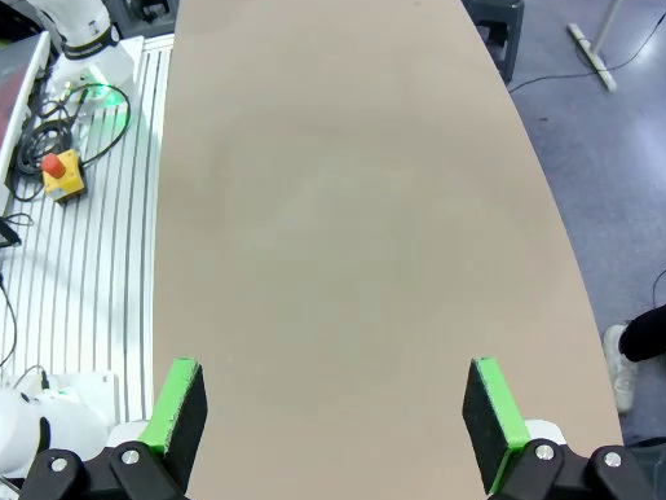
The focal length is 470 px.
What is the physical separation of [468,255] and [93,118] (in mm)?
844

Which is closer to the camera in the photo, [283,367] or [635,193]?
[283,367]

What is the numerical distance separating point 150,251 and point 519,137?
0.661 meters

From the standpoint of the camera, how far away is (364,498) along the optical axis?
19.44 inches

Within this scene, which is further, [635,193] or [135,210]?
[635,193]

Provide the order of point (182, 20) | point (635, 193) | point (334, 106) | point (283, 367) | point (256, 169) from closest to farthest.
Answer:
1. point (283, 367)
2. point (256, 169)
3. point (334, 106)
4. point (182, 20)
5. point (635, 193)

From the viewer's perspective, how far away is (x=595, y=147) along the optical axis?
1823mm

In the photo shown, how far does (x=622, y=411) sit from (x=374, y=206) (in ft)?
4.269

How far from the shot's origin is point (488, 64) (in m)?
0.792

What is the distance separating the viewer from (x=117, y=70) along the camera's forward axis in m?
0.925

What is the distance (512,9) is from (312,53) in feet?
4.233

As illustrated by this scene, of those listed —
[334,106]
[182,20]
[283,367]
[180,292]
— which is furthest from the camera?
[182,20]

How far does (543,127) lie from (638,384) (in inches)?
44.58

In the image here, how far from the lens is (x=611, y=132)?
1.862m

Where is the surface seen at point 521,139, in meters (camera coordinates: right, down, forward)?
(0.312, -0.182, 0.718)

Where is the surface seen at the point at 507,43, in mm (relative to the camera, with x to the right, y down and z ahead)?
(762, -892, 1805)

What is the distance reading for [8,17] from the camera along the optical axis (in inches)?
70.64

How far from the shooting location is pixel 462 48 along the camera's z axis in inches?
31.95

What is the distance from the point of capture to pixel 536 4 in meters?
2.280

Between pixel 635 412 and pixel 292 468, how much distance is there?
1422 millimetres

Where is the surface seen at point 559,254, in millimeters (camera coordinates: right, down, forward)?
(329, 7, 628)

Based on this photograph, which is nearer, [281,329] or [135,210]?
[281,329]

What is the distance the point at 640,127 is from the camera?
6.175 feet
